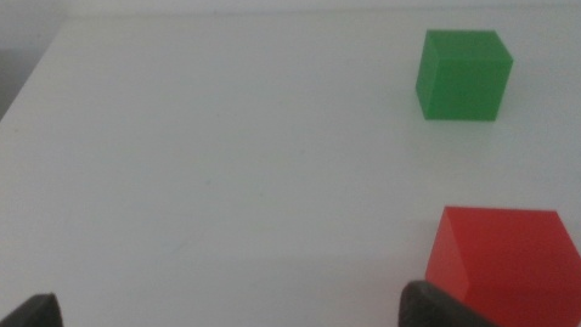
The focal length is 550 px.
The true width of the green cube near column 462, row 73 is 62 millimetres.
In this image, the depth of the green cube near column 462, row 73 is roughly 389 millimetres.
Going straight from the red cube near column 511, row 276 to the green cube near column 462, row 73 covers 210 millimetres.
